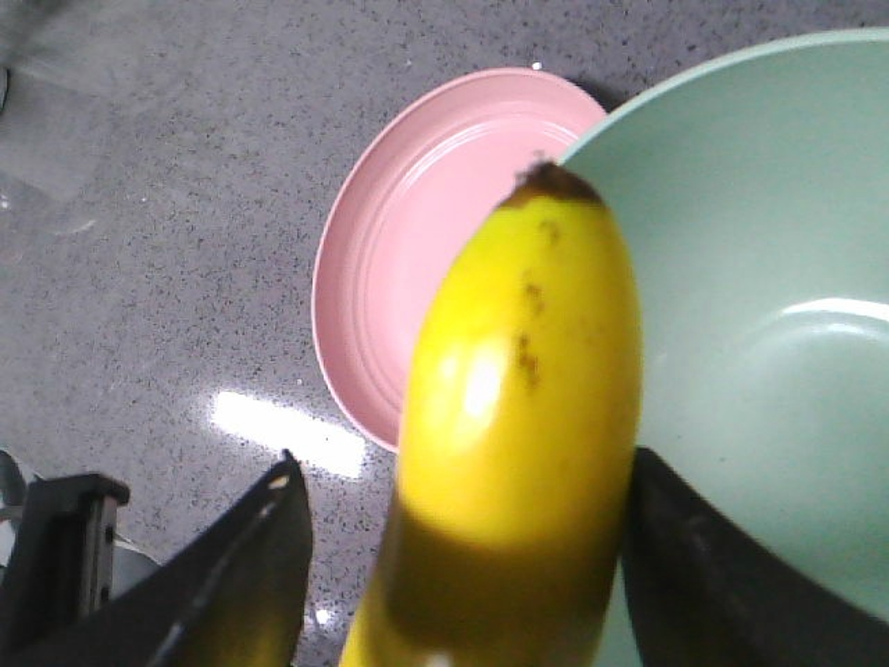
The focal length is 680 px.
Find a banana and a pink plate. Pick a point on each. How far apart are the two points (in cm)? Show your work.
Banana: at (492, 575), depth: about 9.0 cm
Pink plate: at (446, 160), depth: about 37.9 cm
Difference across the image: about 12.2 cm
Depth difference = 37.9 - 9.0 = 28.9 cm
Total distance = sqrt(difference across the image^2 + depth difference^2) = sqrt(12.2^2 + 28.9^2) = 31.4 cm
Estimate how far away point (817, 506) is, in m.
0.23
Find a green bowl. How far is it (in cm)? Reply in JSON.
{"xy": [742, 174], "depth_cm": 21.7}
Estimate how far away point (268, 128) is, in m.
0.53
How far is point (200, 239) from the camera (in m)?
0.55
